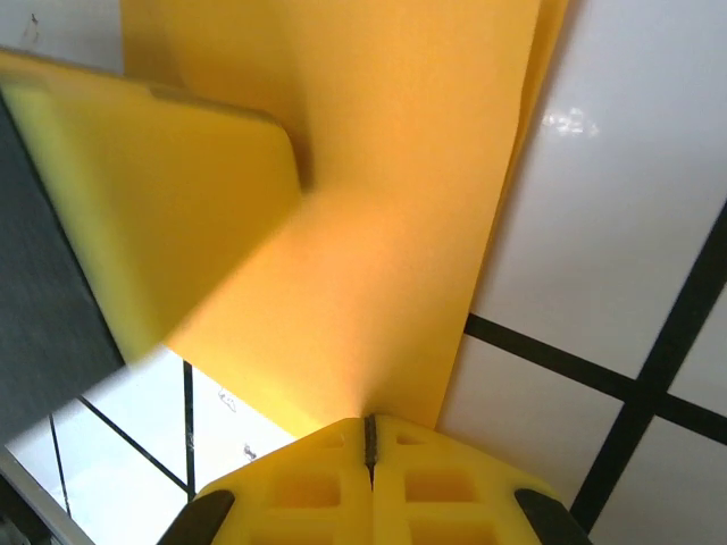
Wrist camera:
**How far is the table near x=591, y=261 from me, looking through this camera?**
approx. 62 mm

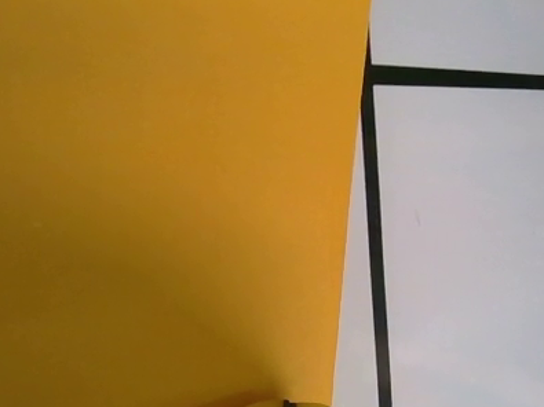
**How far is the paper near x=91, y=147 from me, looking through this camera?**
approx. 71 mm

